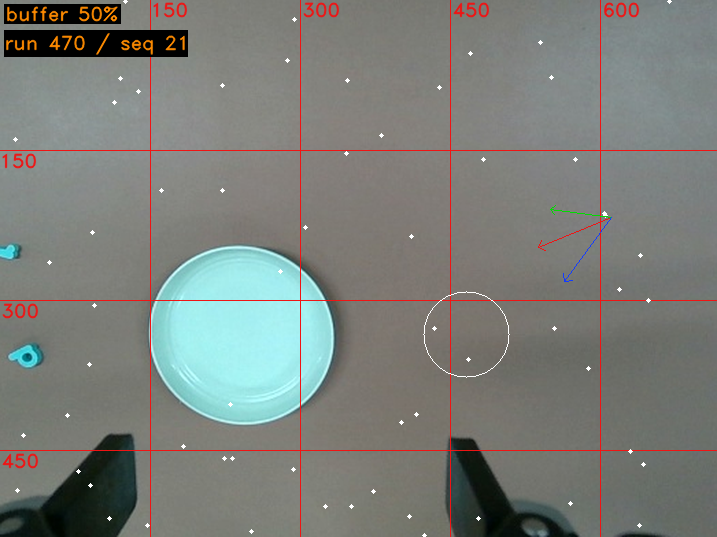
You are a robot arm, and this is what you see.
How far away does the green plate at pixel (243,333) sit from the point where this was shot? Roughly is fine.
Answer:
58 centimetres
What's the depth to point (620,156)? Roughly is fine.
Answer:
56 centimetres
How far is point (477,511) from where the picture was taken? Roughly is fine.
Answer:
12 centimetres
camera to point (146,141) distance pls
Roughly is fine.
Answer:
55 centimetres
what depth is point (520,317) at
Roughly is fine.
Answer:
59 centimetres
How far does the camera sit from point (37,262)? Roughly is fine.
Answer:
57 centimetres
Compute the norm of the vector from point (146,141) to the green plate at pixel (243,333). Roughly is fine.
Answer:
23 centimetres
